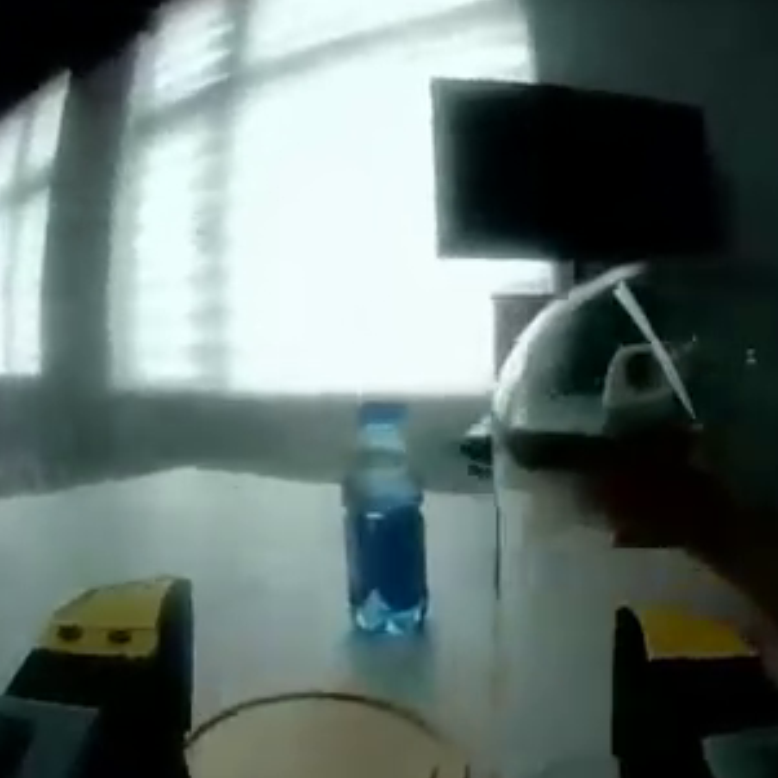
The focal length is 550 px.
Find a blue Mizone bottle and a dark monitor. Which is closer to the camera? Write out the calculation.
Blue Mizone bottle: at (386, 528), depth ~ 44.1 cm
Dark monitor: at (572, 171), depth ~ 101.8 cm
Compare the depths: 44.1 < 101.8
Answer: blue Mizone bottle
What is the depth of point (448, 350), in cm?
150.1
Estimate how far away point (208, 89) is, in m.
1.845
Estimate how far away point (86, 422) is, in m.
2.103
